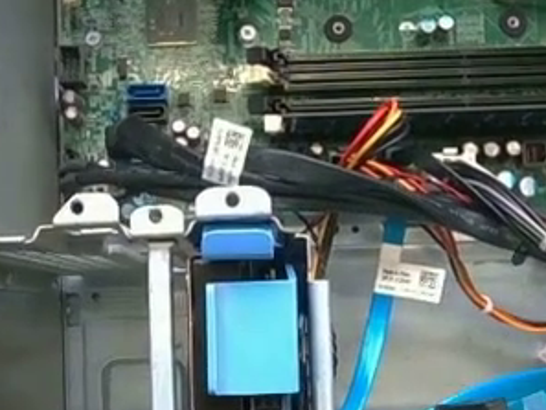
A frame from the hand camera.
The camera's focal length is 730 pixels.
The camera sees pixel (488, 100) at a depth of 31.1 cm.
In terms of distance to the camera, between pixel (228, 239) and pixel (291, 61) the larger belongs to pixel (291, 61).
Measured from the camera, pixel (85, 368) is 31.4 cm away.
The photo places pixel (228, 208) at a depth of 16.9 cm.
The range from the camera to pixel (475, 168) is 27.5 cm.
The range from the camera to pixel (442, 148) is 31.2 cm.
